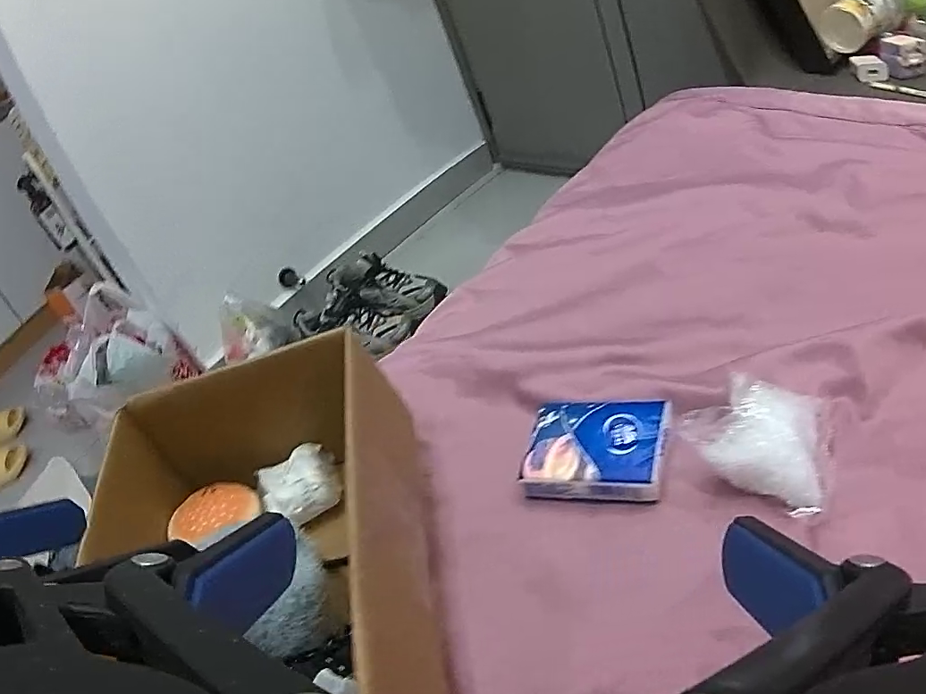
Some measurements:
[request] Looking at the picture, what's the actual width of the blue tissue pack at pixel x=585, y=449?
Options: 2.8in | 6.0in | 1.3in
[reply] 2.8in
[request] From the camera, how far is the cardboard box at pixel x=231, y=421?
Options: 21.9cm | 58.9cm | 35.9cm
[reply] 35.9cm
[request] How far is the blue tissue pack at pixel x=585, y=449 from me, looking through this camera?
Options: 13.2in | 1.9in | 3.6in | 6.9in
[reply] 13.2in
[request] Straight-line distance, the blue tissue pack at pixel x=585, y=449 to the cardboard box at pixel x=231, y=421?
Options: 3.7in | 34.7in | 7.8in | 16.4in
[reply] 7.8in
